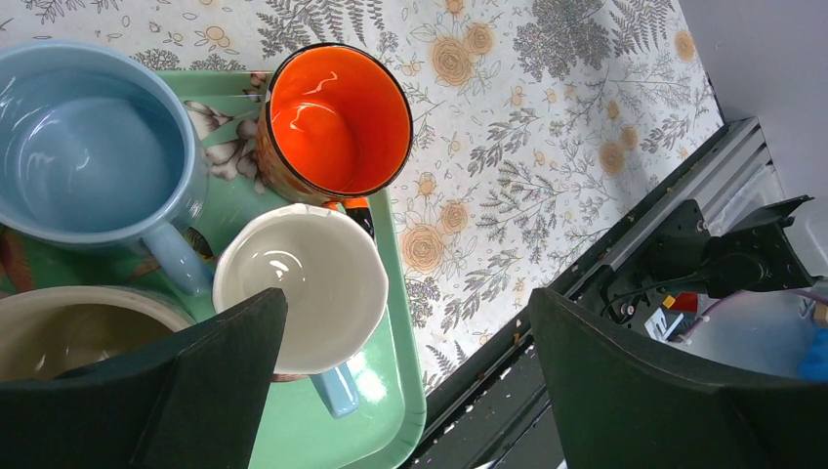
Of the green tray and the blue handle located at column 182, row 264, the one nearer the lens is the blue handle.
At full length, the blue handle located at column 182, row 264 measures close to 4cm.
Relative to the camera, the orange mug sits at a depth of 32cm.
